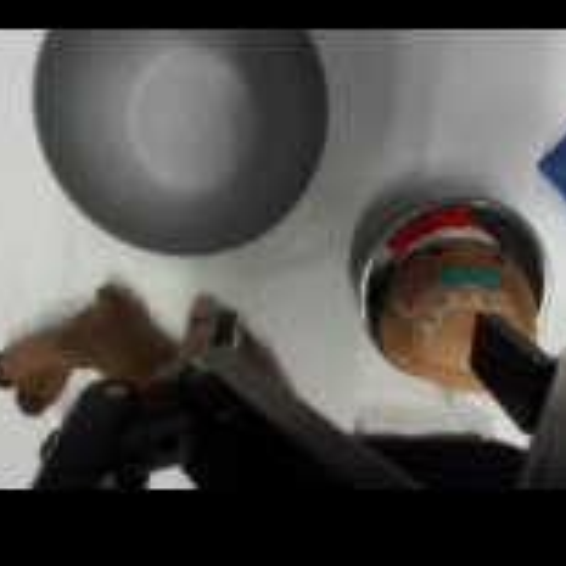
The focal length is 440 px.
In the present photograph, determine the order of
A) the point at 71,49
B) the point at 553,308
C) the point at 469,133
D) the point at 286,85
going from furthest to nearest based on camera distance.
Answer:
the point at 553,308, the point at 469,133, the point at 286,85, the point at 71,49

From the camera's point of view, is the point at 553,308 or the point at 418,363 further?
the point at 553,308

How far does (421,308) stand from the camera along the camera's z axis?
0.284m

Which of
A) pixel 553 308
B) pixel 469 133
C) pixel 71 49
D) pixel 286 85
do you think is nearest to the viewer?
pixel 71 49

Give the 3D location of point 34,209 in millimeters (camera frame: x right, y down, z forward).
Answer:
(-188, -55, 325)

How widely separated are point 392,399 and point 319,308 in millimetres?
106

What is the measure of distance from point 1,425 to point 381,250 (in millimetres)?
344

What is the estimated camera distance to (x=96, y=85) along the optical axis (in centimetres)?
28.4

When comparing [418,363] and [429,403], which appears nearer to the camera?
[418,363]

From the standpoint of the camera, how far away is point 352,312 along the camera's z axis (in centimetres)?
36.4

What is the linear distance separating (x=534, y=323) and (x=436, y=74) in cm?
18.6

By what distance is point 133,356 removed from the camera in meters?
0.317

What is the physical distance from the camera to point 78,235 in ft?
1.091

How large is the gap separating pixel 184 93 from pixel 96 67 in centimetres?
5.9

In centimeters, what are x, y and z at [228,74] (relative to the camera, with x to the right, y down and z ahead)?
(-3.9, -14.8, 30.6)

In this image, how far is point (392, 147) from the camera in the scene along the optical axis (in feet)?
1.086

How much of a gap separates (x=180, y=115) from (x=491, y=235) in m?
0.234

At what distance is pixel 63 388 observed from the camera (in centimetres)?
36.0

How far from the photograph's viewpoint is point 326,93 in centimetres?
26.7

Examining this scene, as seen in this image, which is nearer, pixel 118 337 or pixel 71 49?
pixel 71 49

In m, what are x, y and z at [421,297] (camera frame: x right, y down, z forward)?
(0.088, 0.009, 0.286)

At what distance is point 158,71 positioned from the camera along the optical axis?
302mm

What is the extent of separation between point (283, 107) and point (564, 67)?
210 millimetres
